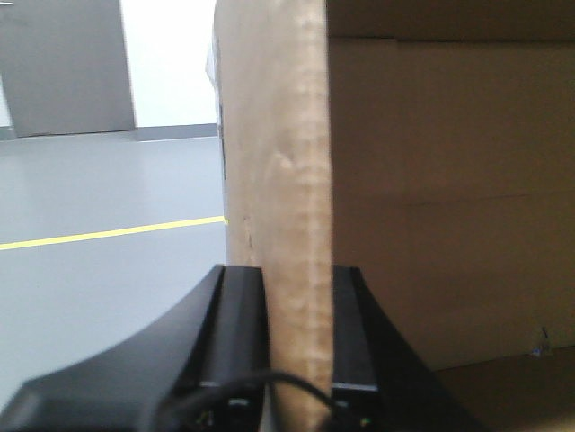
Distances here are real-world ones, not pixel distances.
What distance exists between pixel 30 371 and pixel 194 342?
4.765 ft

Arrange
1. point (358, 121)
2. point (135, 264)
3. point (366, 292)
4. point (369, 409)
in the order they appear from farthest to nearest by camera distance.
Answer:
point (135, 264) → point (358, 121) → point (366, 292) → point (369, 409)

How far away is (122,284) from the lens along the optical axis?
5.533ft

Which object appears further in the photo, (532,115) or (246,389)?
(532,115)

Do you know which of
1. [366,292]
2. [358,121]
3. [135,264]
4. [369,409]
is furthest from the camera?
[135,264]

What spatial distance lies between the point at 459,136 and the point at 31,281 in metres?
1.854

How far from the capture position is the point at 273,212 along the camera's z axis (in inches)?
3.97

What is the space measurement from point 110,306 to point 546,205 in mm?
1551

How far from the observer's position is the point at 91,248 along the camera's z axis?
2.036 m

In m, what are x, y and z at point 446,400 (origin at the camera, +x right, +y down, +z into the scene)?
(0.026, 0.032, 0.069)

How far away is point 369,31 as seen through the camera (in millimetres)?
324

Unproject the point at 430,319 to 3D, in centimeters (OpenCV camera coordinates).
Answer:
(12.5, 10.0, 36.1)

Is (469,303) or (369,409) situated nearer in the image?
(369,409)

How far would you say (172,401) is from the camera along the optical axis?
0.061 m

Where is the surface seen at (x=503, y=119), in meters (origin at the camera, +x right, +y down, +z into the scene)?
(0.183, -0.061, 0.360)

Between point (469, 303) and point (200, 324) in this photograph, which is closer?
point (200, 324)

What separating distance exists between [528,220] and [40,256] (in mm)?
2040

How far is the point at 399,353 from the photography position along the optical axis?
81mm

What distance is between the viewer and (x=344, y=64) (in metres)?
0.329

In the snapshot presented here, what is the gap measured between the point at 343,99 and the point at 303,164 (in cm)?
25.6

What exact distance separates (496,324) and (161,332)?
0.359 m

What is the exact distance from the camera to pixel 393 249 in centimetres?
35.2

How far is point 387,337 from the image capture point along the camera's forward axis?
86 millimetres
